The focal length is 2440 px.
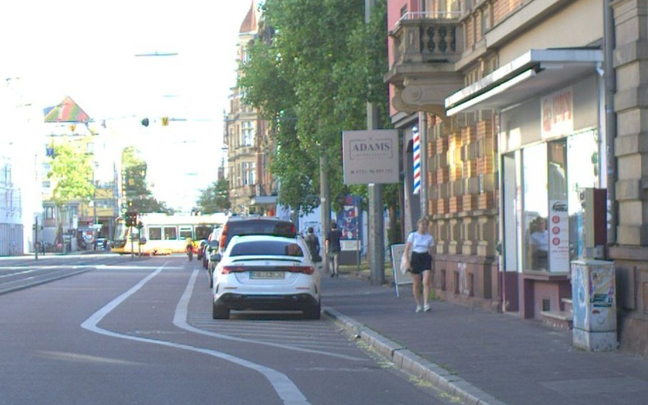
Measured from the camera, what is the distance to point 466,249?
49330mm

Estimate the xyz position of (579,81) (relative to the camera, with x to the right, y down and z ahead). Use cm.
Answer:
(344, -162, 3315)

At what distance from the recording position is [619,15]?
1180 inches

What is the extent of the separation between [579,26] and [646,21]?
15.9 feet

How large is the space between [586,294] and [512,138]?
7958mm

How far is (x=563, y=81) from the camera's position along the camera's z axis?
3324 centimetres

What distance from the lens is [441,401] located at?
22.2 meters

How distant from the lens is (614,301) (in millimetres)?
27807

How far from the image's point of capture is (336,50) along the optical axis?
69.1 m

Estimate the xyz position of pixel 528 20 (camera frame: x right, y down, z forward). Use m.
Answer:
(3.10, -2.75, 37.25)

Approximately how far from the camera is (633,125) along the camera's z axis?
95.1ft

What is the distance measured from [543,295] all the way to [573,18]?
17.7ft

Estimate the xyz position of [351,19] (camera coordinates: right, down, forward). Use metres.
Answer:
(0.76, -4.94, 66.50)

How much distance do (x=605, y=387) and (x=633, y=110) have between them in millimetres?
7759

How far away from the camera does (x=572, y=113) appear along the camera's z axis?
34162 millimetres

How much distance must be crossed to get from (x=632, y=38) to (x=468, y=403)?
8.24 metres

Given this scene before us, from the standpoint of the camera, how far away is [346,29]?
226ft
